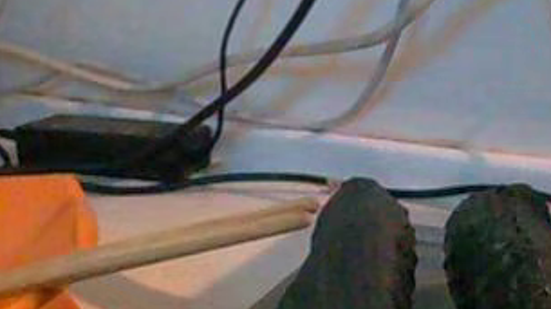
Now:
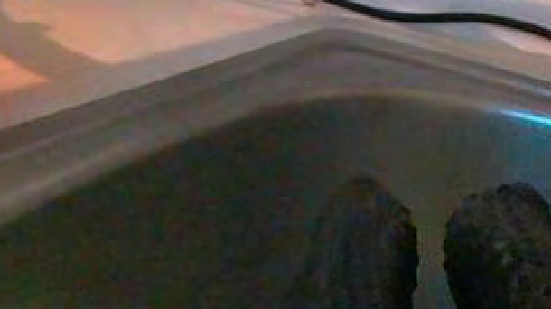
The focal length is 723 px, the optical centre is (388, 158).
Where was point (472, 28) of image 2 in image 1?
hidden
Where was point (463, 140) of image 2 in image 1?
out of view
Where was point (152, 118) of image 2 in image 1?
out of view
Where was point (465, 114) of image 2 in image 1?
hidden
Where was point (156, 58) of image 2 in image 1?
[223, 282]
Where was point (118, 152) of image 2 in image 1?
out of view
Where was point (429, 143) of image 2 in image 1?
out of view
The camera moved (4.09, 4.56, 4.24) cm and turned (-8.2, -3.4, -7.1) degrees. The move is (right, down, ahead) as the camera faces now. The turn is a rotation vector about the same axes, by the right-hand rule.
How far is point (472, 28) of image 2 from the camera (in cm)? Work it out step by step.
In image 1: hidden, so can't triangulate
Depth by eye ≈ 43.1 cm
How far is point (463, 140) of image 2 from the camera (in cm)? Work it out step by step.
In image 1: out of view, so can't triangulate
Depth by eye ≈ 34.6 cm
